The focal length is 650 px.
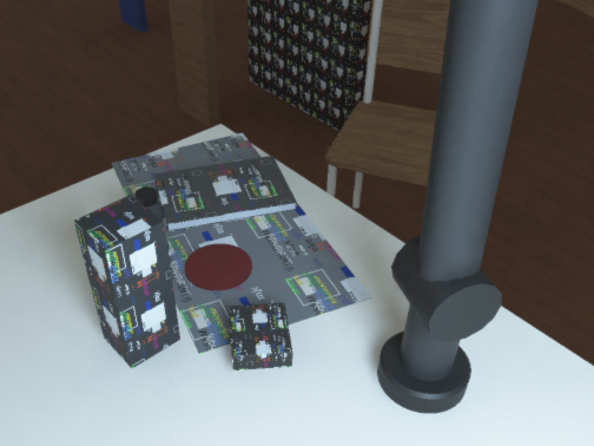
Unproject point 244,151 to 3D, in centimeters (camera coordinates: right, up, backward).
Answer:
(-9.4, 12.6, -115.8)

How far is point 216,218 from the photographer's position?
3.259ft

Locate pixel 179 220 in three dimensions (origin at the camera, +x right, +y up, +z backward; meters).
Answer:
(-0.178, 0.005, -0.978)

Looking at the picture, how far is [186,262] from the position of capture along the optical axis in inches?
36.15

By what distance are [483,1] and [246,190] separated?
62.0cm

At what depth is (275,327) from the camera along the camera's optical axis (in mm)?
795

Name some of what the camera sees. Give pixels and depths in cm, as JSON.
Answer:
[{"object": "book", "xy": [223, 192], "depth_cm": 103.5}, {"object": "coaster", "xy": [218, 267], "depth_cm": 91.2}, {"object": "box", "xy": [259, 336], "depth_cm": 78.2}]

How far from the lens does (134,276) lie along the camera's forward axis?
0.70 m

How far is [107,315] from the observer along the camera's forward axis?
74.9cm

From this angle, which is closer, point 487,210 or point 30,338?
point 487,210

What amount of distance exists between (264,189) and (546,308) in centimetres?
149.8

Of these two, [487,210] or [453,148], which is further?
[487,210]

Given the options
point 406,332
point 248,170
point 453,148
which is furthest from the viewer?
point 248,170

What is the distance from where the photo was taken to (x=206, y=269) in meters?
0.91

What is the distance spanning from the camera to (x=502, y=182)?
9.131 feet

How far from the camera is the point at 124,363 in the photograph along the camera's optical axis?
0.78m

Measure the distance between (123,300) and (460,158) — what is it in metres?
0.39

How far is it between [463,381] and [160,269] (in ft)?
1.19
